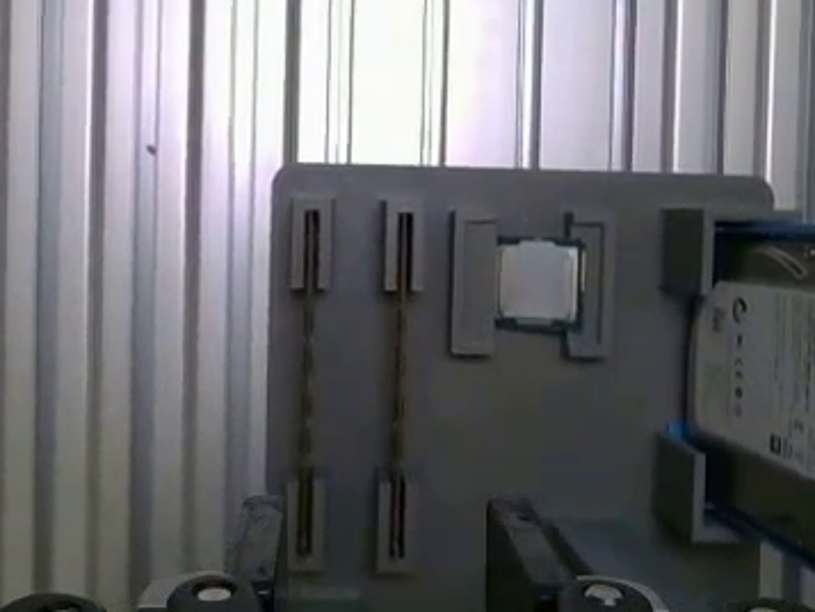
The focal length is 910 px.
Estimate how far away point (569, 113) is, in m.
0.37
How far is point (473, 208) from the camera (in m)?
0.36
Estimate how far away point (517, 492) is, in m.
0.37
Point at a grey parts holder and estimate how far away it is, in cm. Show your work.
Pixel: (482, 325)
Opposite edges: (270, 404), (678, 415)
Size in pixels = √((678 − 270)² + (415 − 404)²) = 408 px
True size ≈ 16.8 cm
Depth = focal length × true size / size in pixels = 910 × 16.8 / 408 = 37.5 cm
